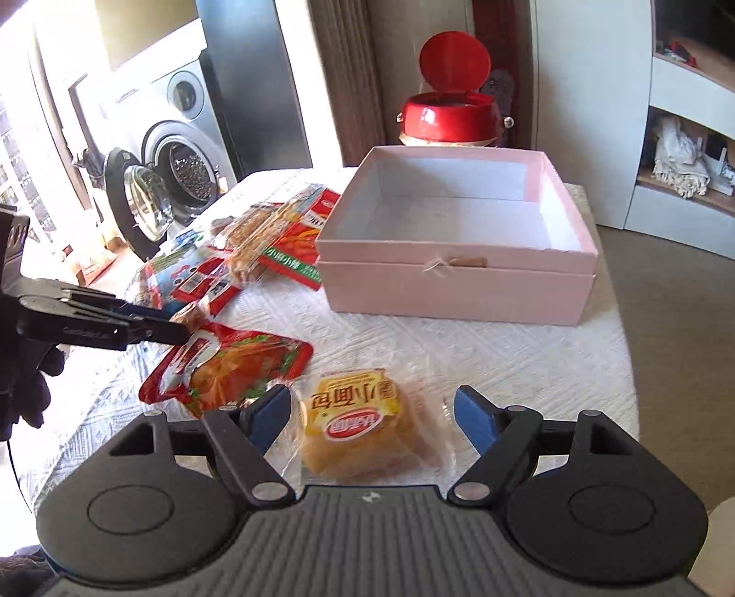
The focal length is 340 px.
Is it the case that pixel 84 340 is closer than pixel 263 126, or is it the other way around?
pixel 84 340

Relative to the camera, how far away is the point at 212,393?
0.216 metres

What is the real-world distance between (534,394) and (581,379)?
1.55 inches

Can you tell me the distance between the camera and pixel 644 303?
89.4 centimetres

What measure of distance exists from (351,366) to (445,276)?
0.091m

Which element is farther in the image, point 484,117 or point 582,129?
point 582,129

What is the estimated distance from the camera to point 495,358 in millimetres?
228

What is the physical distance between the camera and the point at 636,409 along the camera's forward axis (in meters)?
0.172

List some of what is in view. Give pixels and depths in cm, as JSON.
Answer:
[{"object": "red lidded bin", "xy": [453, 110], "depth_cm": 66.0}, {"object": "washing machine", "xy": [178, 156], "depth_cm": 116.8}, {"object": "yellow bread packet", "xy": [368, 425], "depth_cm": 16.1}, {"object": "red chicken packet", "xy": [238, 368], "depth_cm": 23.0}]

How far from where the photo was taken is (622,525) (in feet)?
0.124

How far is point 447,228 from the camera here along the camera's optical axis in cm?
34.0

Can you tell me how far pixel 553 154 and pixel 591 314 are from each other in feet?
3.759

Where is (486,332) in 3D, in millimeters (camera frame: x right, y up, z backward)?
(86, -17, -245)

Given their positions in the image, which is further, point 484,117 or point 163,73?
point 163,73

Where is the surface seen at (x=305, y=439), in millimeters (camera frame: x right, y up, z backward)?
(-33, -66, -163)

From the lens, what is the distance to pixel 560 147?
40.76 inches

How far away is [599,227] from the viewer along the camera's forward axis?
3.888 feet

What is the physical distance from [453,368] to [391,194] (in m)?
0.251
